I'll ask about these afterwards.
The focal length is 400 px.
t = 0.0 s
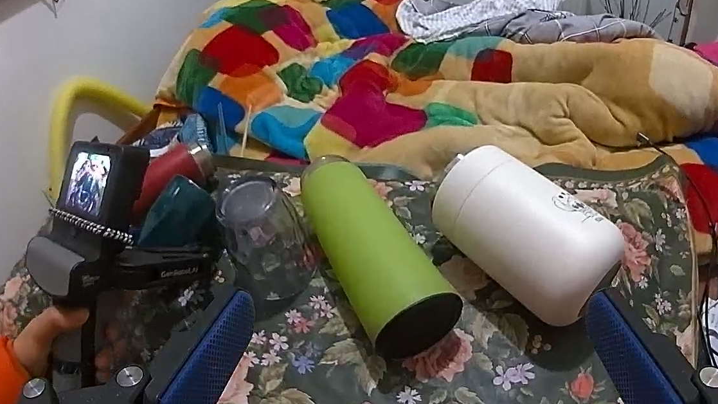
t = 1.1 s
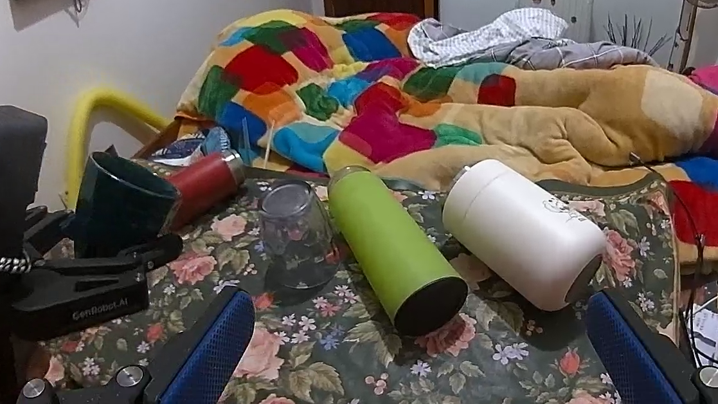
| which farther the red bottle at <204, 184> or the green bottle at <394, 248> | red bottle |
